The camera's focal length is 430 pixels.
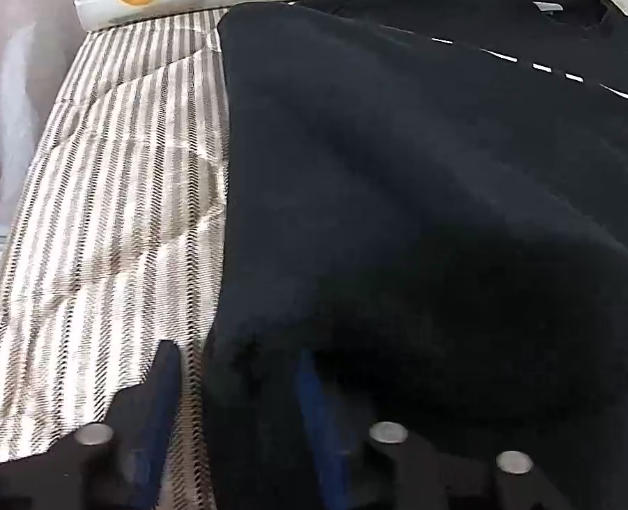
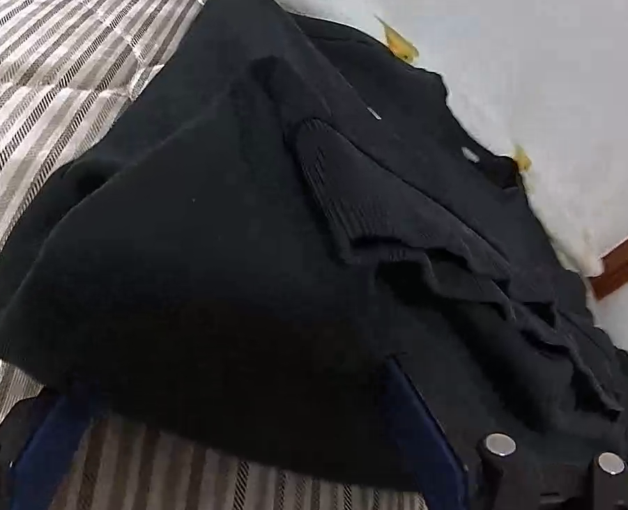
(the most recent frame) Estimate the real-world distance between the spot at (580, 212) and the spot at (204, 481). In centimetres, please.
75.0cm
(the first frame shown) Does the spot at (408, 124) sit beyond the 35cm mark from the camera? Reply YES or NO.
NO
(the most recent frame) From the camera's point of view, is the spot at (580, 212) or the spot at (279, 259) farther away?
The spot at (580, 212)
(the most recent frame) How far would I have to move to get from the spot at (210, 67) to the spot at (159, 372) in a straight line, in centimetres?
14.4cm
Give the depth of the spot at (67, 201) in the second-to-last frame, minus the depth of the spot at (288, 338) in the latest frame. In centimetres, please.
5.1cm
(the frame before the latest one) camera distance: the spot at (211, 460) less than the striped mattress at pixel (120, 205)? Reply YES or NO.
YES
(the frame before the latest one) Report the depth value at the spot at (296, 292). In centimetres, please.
12.1cm
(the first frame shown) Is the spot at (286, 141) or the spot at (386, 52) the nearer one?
The spot at (286, 141)
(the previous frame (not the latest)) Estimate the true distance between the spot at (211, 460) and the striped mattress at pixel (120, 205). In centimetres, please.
11.2cm
